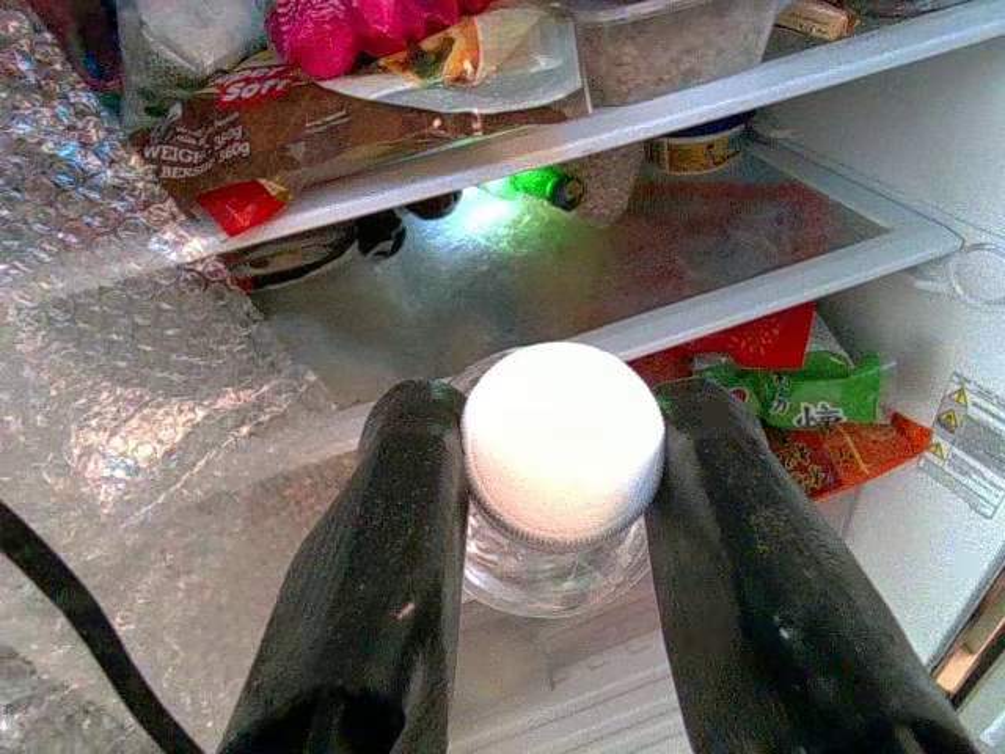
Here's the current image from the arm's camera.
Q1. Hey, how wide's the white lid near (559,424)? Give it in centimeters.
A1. approx. 2.6 centimeters

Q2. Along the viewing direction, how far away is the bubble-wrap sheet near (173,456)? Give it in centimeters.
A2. approx. 26.2 centimeters

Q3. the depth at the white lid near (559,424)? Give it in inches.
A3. approx. 3.2 inches

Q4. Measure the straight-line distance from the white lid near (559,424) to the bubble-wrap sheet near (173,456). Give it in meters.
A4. approx. 0.232 meters

